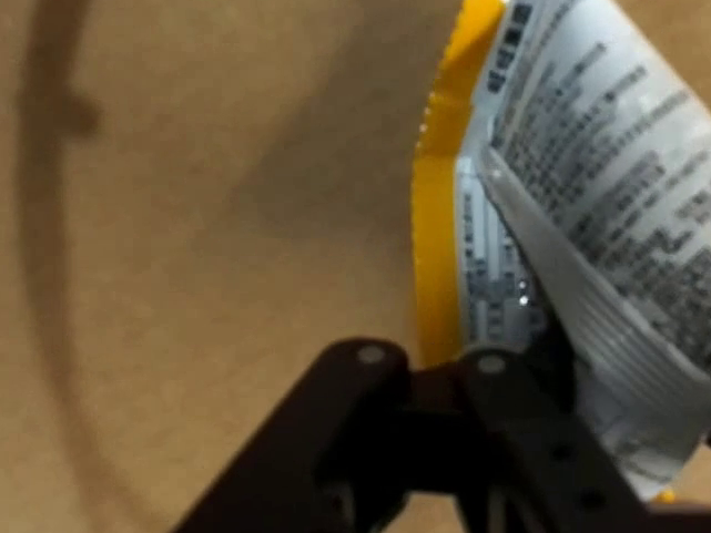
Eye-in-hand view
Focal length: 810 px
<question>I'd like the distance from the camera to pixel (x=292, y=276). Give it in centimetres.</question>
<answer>approx. 19.1 centimeters</answer>
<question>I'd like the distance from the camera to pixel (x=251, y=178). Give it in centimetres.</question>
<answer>approx. 18.7 centimeters</answer>
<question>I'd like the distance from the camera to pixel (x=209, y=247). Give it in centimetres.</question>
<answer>approx. 19.5 centimeters</answer>
